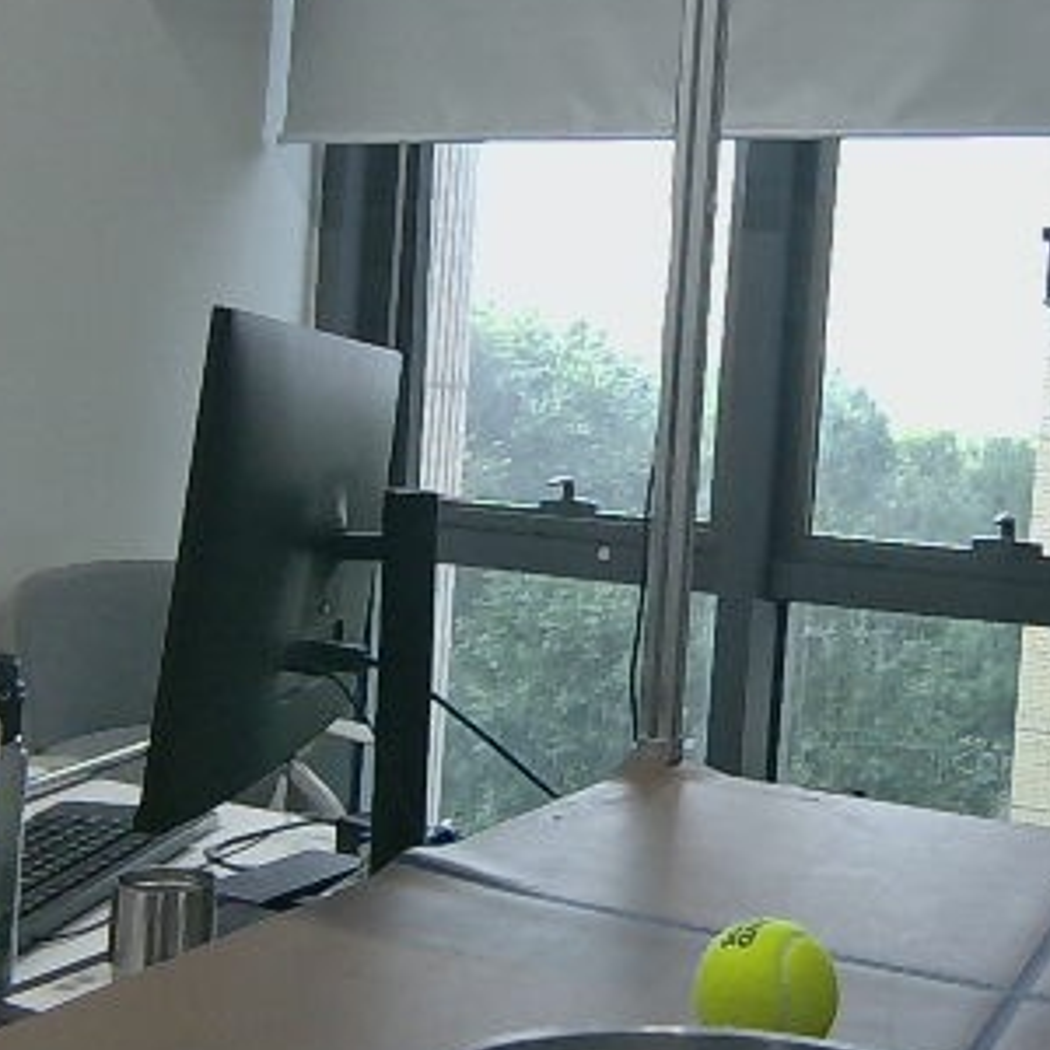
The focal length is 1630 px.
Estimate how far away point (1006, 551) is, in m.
2.785
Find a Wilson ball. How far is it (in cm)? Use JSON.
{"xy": [768, 974], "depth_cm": 72.9}
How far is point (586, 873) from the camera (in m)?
1.056
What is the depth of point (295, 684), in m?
1.191
